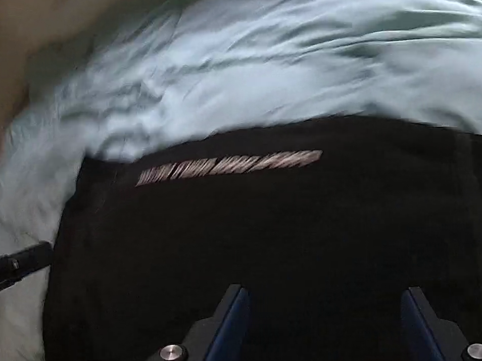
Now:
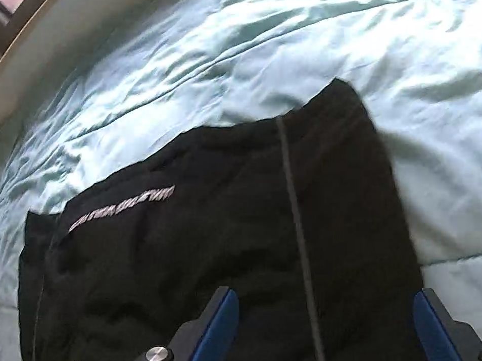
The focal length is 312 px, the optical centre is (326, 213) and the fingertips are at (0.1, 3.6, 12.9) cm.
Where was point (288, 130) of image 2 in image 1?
[475, 154]
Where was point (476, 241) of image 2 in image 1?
out of view
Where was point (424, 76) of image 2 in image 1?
out of view
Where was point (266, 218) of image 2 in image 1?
[438, 239]
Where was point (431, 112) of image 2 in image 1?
out of view
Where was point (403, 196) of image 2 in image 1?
out of view
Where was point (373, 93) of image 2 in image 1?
out of view
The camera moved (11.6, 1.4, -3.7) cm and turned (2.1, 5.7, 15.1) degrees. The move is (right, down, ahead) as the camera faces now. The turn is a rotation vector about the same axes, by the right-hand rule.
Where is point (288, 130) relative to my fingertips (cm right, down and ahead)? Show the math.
Match in image 1: (475, 154)
Lens distortion: too large to triangulate
Depth ~ 29.3 cm
Right of the camera ~ -3.7 cm
Down from the camera ~ -8.1 cm
From the fingertips = (right, down, depth) - fingertips = (-3.7, -8.1, 29.3) - (0.1, 3.6, 12.9) = (-3.8, -11.7, 16.4) cm
Between the fingers? no
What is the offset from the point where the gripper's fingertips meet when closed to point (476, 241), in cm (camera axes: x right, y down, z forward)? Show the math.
Match in image 1: out of view, so can't triangulate
Depth ~ 23.0 cm
Right of the camera ~ 12.1 cm
Down from the camera ~ 2.2 cm
From the fingertips = (right, down, depth) - fingertips = (12.1, 2.2, 23.0) - (0.1, 3.6, 12.9) = (12.0, -1.4, 10.1) cm
Between the fingers? no
